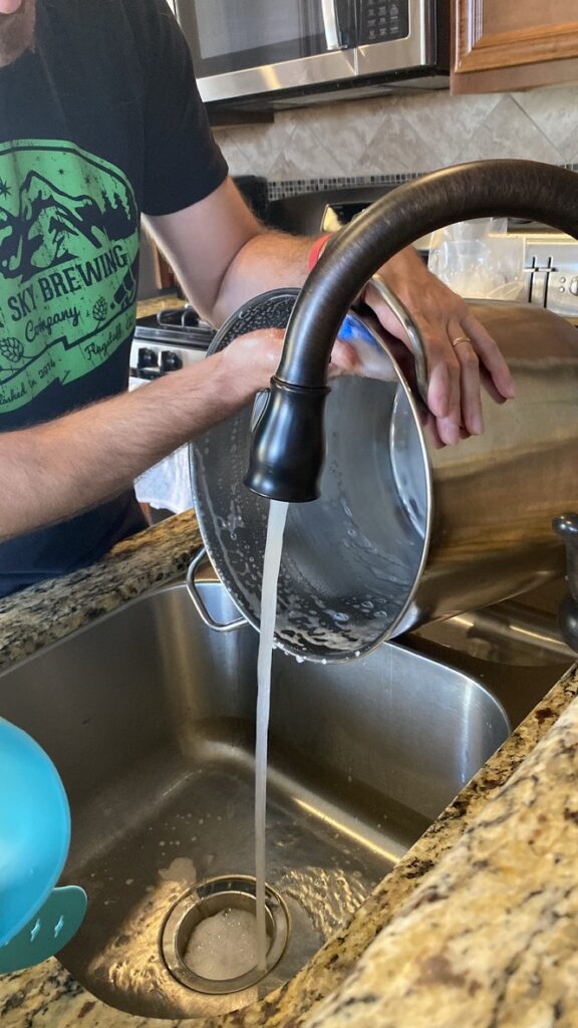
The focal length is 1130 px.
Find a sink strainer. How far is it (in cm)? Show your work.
Pixel: (214, 905)
Edge pixels: (164, 957), (282, 901)
Apparent size = sqrt((282 - 164)^2 + (957 - 901)^2) = 131 px
Real size: about 11.8 cm
Depth = focal length * real size / apparent size = 1130 * 11.8 / 131 = 101.8 cm
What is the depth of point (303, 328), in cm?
66.3
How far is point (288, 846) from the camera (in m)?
1.082
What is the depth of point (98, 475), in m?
1.034
